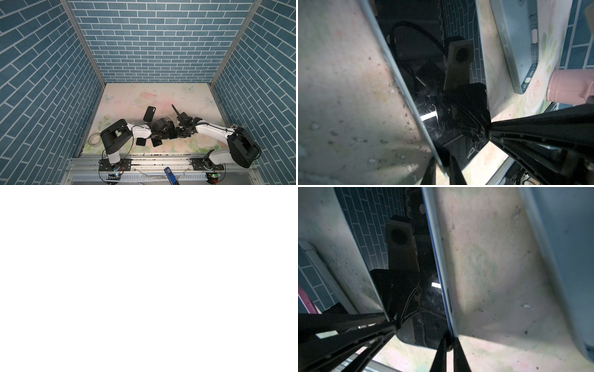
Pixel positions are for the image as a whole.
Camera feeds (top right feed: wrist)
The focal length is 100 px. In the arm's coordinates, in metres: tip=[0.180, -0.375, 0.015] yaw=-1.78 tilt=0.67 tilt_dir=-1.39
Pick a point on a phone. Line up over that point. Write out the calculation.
Phone: pixel (426, 99)
Where the gripper would land: (440, 161)
Error right in the picture ≈ -0.011 m
Error up in the picture ≈ 0.054 m
Picture right, in the arm's axes = (cos(yaw), sin(yaw)) = (cos(-1.78), sin(-1.78)) = (-0.208, -0.978)
Picture up, in the arm's axes = (-sin(yaw), cos(yaw)) = (0.978, -0.208)
Move = error right * picture right + error up * picture up = -0.011 * (-0.208, -0.978) + 0.054 * (0.978, -0.208) = (0.055, 0.000) m
New position = tip + move = (0.180, -0.375) + (0.055, 0.000) = (0.235, -0.375) m
Distance to move = sqrt(0.055^2 + 0.000^2) = 0.055 m
Lined up already (within 0.02 m)? 0.055 >= 0.02, so no
